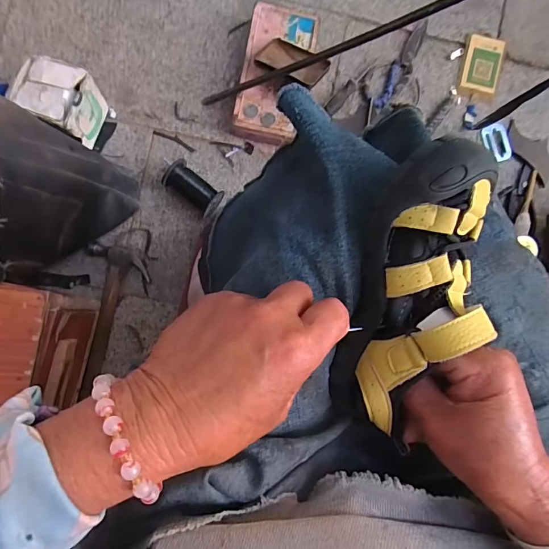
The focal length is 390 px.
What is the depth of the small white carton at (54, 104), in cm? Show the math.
Edge pixels: (20, 68), (115, 127)
True size parallel to the image plane: about 18.3 cm
Size in pixels = sqrt((115 - 20)^2 + (127 - 68)^2) = 112 px
Distance from the camera = focal length * true size / size in pixels = 390 * 18.3 / 112 = 63.7 cm
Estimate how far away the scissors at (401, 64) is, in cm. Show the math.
Edge pixels: (425, 19), (380, 110)
True size parallel to the image plane: about 19.2 cm
Size in pixels = sqrt((425 - 380)^2 + (110 - 19)^2) = 102 px
Distance from the camera = focal length * true size / size in pixels = 390 * 19.2 / 102 = 73.4 cm
